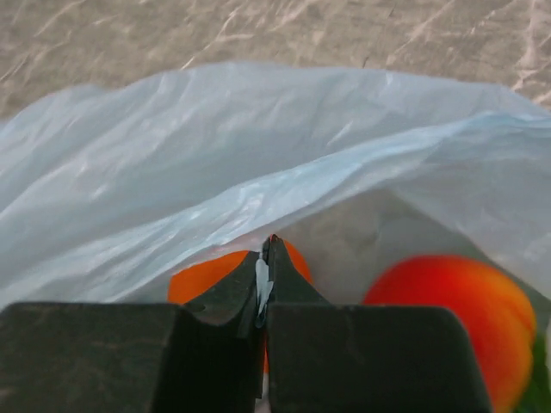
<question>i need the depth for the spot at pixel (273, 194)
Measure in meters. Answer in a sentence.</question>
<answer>That's 0.207 m.</answer>
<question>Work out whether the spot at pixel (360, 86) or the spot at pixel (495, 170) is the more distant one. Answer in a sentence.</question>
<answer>My answer is the spot at pixel (360, 86).</answer>
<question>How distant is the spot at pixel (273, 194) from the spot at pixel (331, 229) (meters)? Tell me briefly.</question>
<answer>Roughly 0.042 m.</answer>
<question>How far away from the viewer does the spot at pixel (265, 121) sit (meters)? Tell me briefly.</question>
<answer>Depth: 0.226 m.</answer>
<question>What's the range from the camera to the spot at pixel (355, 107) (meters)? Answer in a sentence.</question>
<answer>The depth is 0.217 m.</answer>
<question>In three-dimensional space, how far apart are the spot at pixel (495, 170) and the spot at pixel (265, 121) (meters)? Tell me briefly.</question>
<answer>0.141 m or so.</answer>
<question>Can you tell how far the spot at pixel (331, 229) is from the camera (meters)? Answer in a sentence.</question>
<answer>Its depth is about 0.208 m.</answer>
